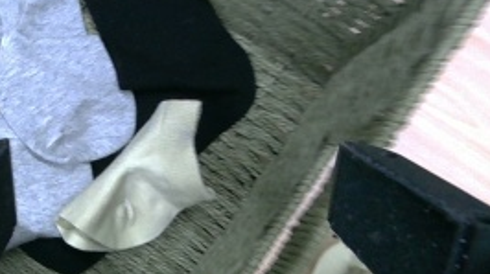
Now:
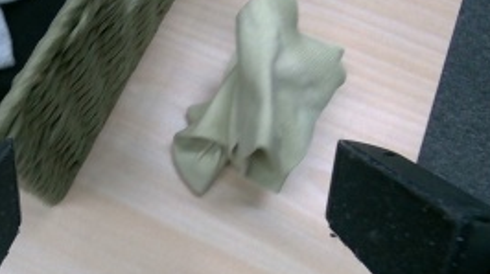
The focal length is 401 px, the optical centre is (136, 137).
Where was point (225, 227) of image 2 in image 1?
out of view
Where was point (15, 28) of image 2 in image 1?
hidden
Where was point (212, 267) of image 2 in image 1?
out of view
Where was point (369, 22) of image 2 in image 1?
hidden
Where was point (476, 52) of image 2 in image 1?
out of view
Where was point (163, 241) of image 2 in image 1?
out of view
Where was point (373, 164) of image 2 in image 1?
on the gripper
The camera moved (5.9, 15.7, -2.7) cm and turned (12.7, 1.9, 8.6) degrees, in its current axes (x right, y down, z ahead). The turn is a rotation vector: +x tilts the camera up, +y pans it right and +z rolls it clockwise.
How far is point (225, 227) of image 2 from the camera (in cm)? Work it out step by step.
Same point in image 1: out of view, so can't triangulate
Depth by eye ≈ 23.1 cm
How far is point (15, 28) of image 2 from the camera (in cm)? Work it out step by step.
Same point in image 1: hidden, so can't triangulate
Depth by eye ≈ 25.9 cm
